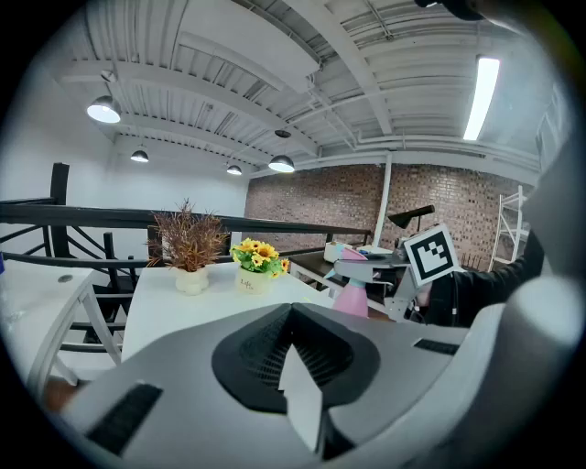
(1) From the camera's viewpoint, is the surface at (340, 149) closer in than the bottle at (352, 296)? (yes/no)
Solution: no
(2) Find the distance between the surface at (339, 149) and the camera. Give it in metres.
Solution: 3.088
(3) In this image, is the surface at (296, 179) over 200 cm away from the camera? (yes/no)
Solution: yes
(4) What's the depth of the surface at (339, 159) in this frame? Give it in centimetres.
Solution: 305.4
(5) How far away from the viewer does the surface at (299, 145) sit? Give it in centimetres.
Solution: 290.0
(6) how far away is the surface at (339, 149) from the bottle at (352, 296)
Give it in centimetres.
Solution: 377.3
